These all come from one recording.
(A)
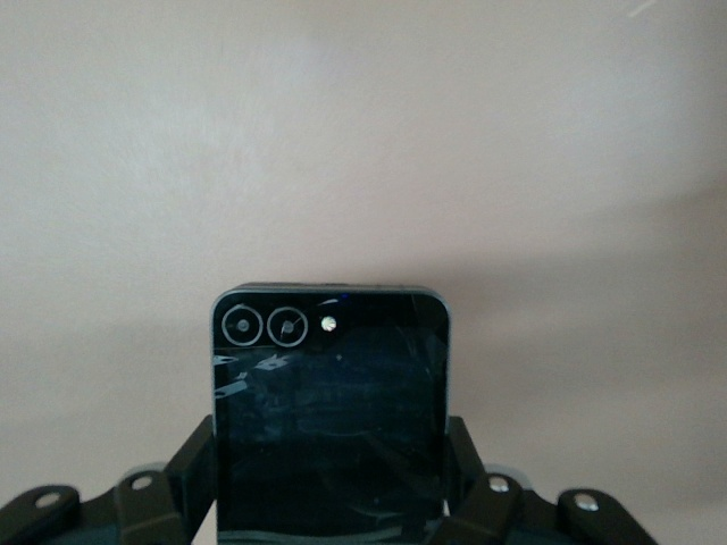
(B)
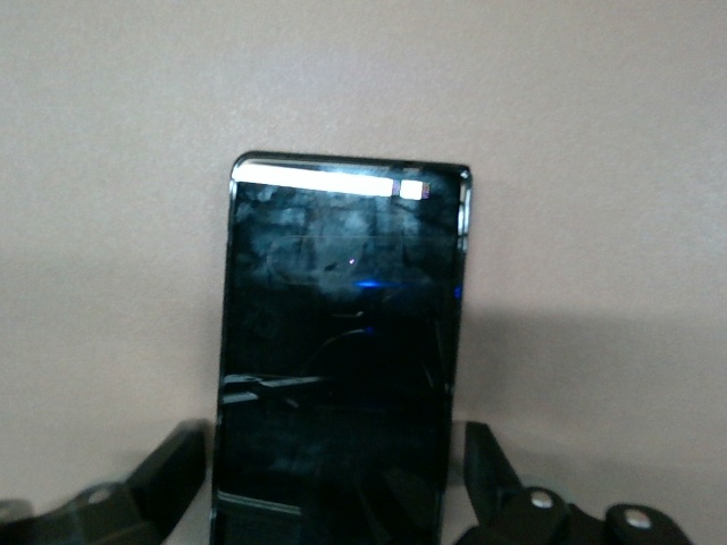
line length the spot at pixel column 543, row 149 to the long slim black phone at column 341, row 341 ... 8.7 cm
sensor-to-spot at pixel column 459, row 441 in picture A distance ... 13.3 cm
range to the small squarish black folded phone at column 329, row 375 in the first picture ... 13.7 cm
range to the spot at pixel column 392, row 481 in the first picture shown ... 13.9 cm
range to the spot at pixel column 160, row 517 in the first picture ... 9.5 cm
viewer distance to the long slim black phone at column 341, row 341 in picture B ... 13.1 cm
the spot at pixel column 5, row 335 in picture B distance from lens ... 14.5 cm
